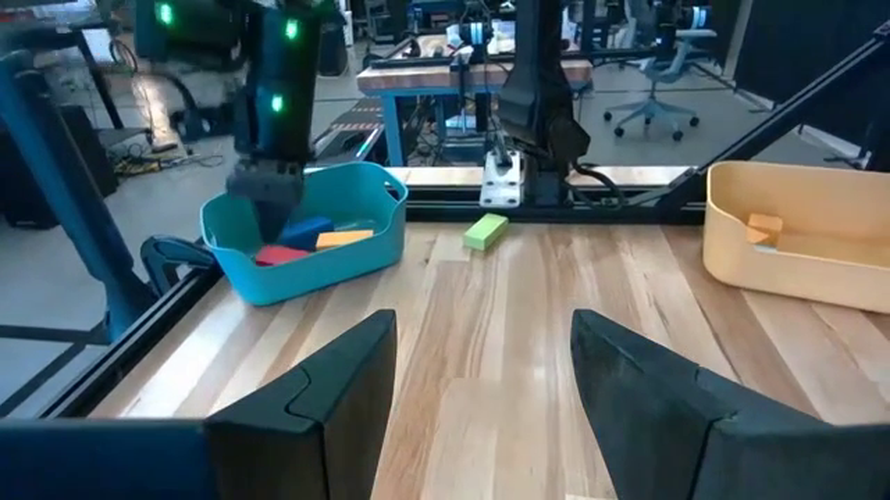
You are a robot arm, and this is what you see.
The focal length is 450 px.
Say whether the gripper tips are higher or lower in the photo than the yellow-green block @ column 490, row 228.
lower
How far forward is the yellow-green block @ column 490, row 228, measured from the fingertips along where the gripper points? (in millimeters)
412 millimeters
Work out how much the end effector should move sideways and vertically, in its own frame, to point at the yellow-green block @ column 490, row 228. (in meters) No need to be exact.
right 0.04 meters and down 0.10 meters
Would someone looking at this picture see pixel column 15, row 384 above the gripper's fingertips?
no
